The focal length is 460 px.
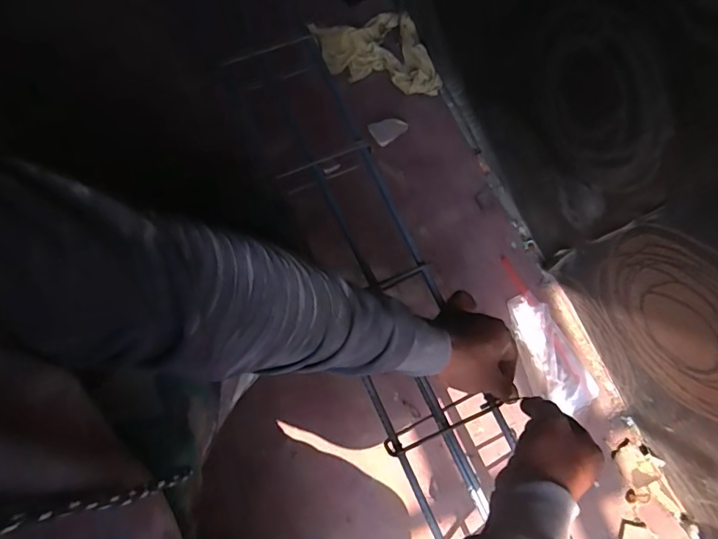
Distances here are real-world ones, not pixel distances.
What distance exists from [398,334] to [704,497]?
547 mm

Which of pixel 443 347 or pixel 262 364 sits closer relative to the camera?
pixel 262 364

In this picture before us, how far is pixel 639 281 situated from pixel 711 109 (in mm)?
237

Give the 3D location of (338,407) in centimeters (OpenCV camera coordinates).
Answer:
(-3.2, 21.6, 71.5)

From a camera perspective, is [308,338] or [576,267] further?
[576,267]

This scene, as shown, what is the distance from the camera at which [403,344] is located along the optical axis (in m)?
0.42

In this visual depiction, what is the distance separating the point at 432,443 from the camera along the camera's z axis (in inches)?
28.53

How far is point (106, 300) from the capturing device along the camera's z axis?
9.99 inches

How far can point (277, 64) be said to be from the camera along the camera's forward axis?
26.10 inches

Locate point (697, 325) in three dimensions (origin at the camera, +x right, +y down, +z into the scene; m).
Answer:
(0.372, 0.062, 0.502)

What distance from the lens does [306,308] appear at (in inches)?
13.94

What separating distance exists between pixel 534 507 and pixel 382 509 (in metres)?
0.38

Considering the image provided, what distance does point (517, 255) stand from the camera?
765 mm

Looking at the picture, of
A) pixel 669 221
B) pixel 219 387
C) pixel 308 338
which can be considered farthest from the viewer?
pixel 669 221

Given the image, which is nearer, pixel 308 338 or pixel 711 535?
pixel 308 338

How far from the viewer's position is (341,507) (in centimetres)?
69.0

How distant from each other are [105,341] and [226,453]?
490 mm

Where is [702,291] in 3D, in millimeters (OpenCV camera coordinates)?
(354, 23, 472)

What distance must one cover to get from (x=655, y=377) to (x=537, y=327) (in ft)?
0.56

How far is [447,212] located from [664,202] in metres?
0.35

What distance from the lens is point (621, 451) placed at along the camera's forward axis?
2.309 ft

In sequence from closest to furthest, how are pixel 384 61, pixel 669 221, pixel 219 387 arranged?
pixel 219 387 < pixel 669 221 < pixel 384 61

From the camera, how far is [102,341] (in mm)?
262
